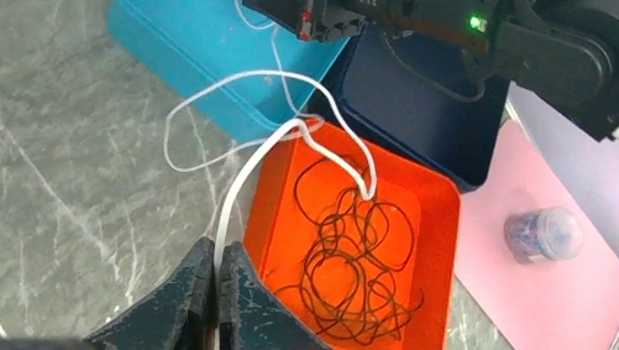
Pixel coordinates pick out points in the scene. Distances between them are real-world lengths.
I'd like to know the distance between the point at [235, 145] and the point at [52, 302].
20.6 cm
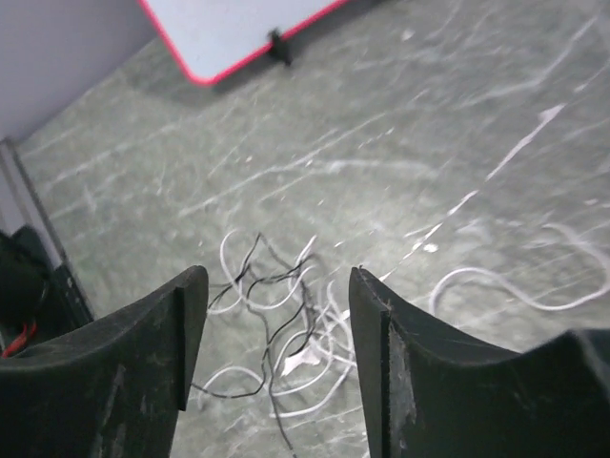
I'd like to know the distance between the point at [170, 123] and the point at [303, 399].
35.5 cm
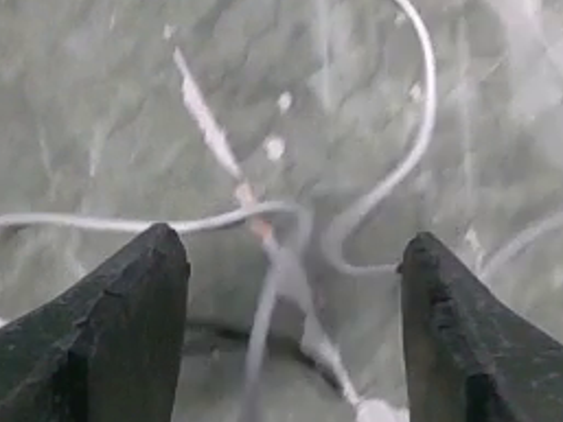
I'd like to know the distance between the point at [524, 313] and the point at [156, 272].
9.2 cm
